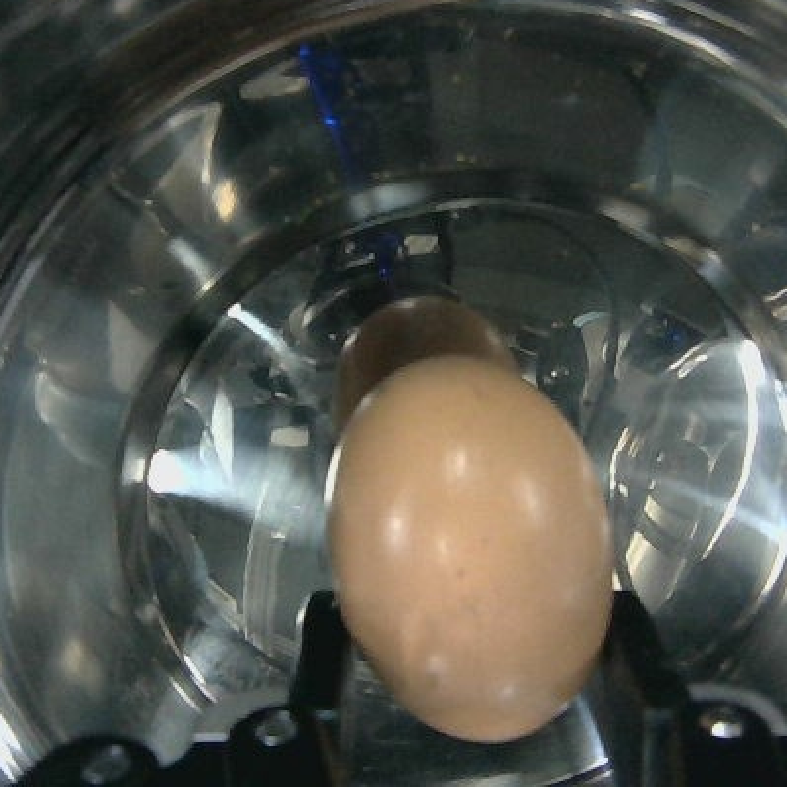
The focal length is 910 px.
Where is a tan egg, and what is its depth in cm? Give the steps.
Pixel: (470, 536)
Edges: (436, 359), (506, 739)
Size in the image = √((506 - 436)² + (739 - 359)²) = 386 px
True size ≈ 5.7 cm
Depth = focal length × true size / size in the image = 910 × 5.7 / 386 = 13.4 cm
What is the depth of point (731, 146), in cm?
15.4
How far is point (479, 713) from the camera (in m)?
0.131
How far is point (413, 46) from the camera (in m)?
0.159
